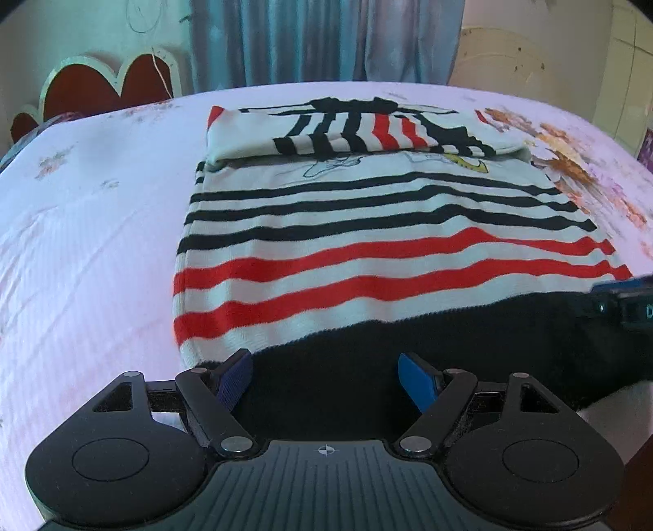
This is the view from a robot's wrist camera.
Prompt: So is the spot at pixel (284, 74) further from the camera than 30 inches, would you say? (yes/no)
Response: yes

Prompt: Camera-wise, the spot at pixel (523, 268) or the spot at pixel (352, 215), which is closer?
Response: The closer one is the spot at pixel (523, 268).

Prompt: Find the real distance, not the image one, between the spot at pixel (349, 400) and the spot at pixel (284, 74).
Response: Just about 70.0 inches.

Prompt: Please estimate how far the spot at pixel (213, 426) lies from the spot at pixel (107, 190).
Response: Somewhere around 15.1 inches.

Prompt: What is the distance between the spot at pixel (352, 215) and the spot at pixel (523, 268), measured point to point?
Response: Roughly 5.9 inches.

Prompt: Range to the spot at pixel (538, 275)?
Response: 7.9 inches or so.

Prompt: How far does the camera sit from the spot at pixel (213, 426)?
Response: The depth is 2.6 inches.

